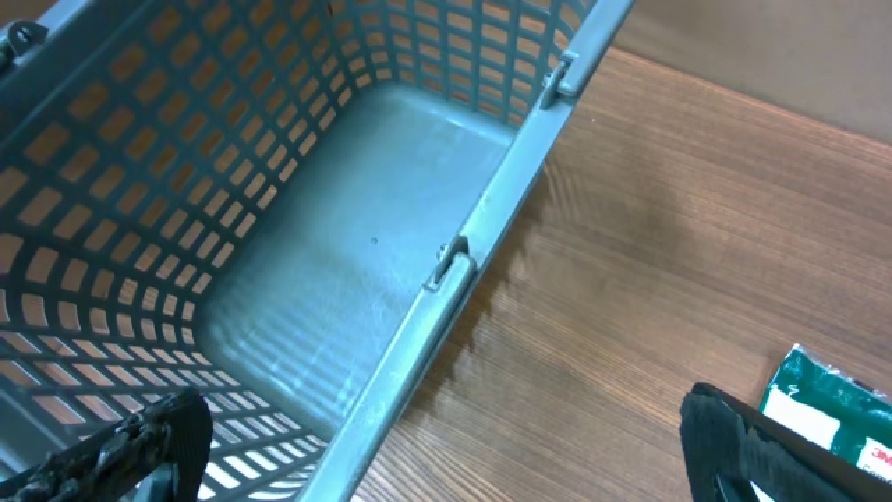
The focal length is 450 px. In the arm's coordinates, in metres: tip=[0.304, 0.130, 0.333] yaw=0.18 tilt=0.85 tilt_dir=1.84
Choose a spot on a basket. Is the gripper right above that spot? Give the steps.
Basket: pixel (273, 154)
Going straight down, the gripper lands at: (484, 431)
Error right in the image ≈ -0.201 m
Error up in the image ≈ 0.255 m
Image right, in the arm's axes = (cos(yaw), sin(yaw)) = (cos(0.18), sin(0.18)) = (0.984, 0.179)
Image up, in the arm's axes = (-sin(yaw), cos(yaw)) = (-0.179, 0.984)
Move = error right * image right + error up * image up = -0.201 * (0.984, 0.179) + 0.255 * (-0.179, 0.984) = (-0.243, 0.215) m
New position = tip + move = (0.304, 0.130) + (-0.243, 0.215) = (0.061, 0.345) m
Distance to move = sqrt((-0.243)^2 + 0.215^2) = 0.324 m
Lined up (within 0.02 m)? 0.324 >= 0.02, so no
